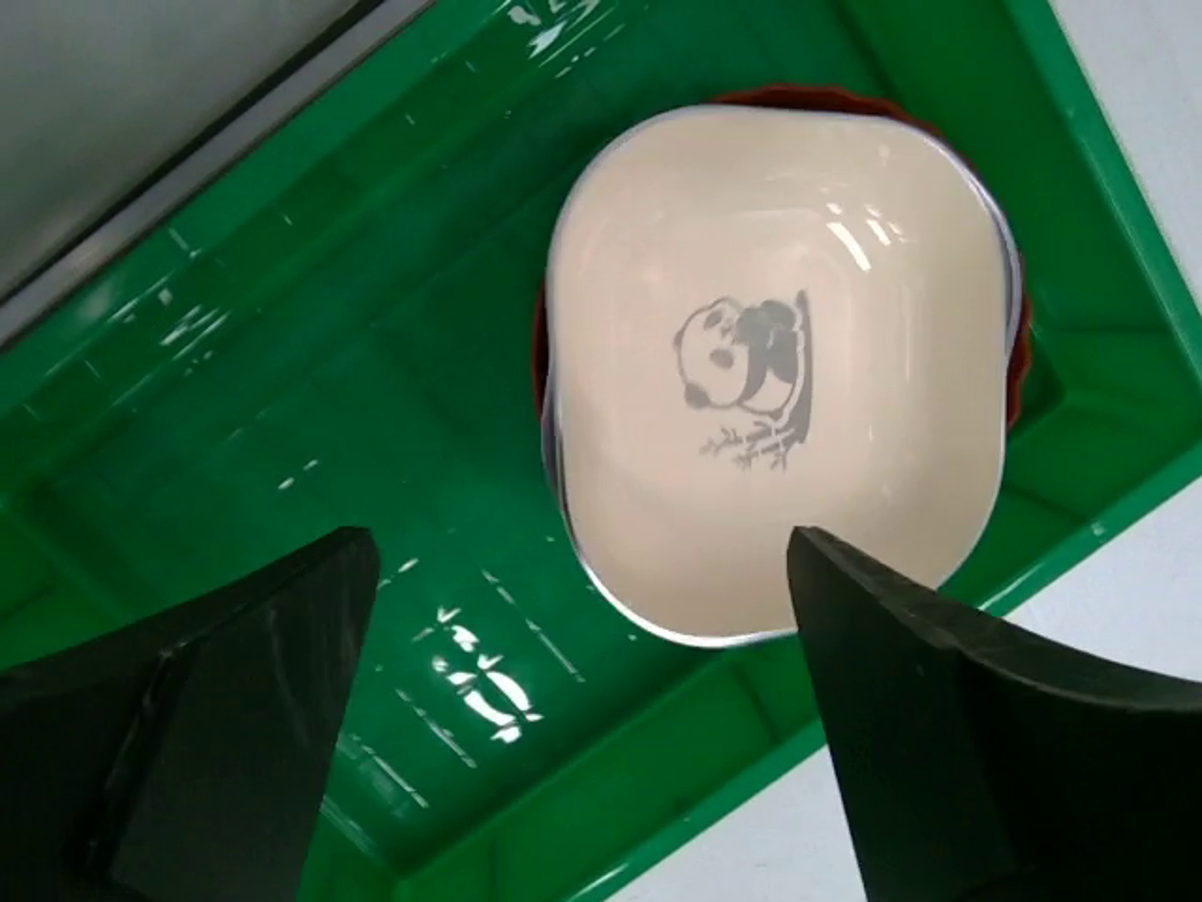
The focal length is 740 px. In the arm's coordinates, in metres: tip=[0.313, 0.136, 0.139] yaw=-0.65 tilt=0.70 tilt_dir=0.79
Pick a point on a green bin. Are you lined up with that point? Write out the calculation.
Green bin: pixel (297, 365)
Spot straight below the gripper: (562, 473)
Offset right in the picture ≈ -0.089 m
Offset up in the picture ≈ 0.029 m
Picture right, in the arm's axes = (cos(yaw), sin(yaw)) = (cos(-0.65), sin(-0.65)) = (0.796, -0.605)
Picture up, in the arm's axes = (-sin(yaw), cos(yaw)) = (0.605, 0.796)
Move = offset right × picture right + offset up × picture up = -0.089 × (0.796, -0.605) + 0.029 × (0.605, 0.796) = (-0.053, 0.077) m
New position = tip + move = (0.313, 0.136) + (-0.053, 0.077) = (0.260, 0.213) m
Distance to move = √((-0.053)² + 0.077²) = 0.093 m
Lined up (within 0.02 m)? 0.093 ≥ 0.02, so no
